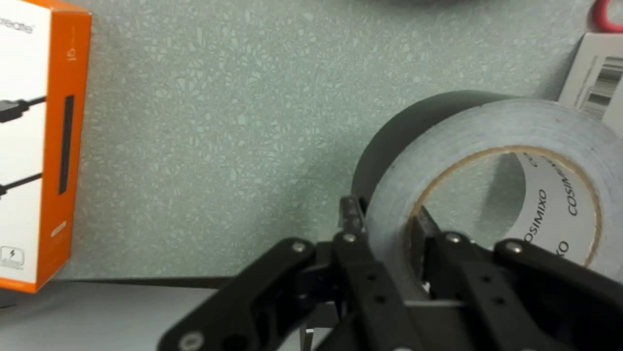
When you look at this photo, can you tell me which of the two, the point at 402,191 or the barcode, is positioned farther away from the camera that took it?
the barcode
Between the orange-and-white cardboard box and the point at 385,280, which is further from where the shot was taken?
the orange-and-white cardboard box
